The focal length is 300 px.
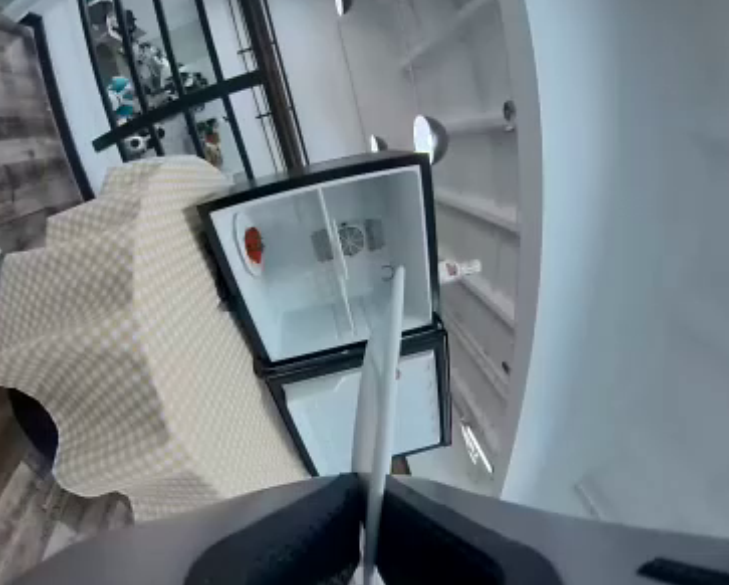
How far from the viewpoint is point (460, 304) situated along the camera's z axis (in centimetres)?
498.3

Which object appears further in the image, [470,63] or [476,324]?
[476,324]

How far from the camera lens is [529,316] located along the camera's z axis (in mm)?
1857

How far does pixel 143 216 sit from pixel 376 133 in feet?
15.310

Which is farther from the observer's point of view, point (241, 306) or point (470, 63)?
point (470, 63)

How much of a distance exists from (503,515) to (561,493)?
4.703 m

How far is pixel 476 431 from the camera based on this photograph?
4.378 metres

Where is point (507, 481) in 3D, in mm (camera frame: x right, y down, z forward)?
(1498, 1936, 2633)

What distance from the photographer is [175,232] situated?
507 millimetres

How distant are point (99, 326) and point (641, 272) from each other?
2731mm

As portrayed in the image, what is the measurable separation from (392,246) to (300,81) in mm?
4351

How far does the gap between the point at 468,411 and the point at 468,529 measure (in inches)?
201.97

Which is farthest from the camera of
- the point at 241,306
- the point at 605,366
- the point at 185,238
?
the point at 605,366

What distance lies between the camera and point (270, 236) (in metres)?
0.790

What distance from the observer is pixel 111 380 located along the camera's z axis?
33.1cm

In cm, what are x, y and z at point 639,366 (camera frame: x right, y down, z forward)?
(237.6, 58.8, 204.2)

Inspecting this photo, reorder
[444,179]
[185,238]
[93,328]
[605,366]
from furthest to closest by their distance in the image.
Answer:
[444,179] → [605,366] → [185,238] → [93,328]

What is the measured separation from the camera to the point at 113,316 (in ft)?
1.116

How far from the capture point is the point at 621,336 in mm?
1974

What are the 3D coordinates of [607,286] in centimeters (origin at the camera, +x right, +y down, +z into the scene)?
(166.0, -7.2, 176.7)

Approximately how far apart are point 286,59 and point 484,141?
2.980 metres

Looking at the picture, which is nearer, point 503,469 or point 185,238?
point 185,238

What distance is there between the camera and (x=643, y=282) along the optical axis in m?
1.766
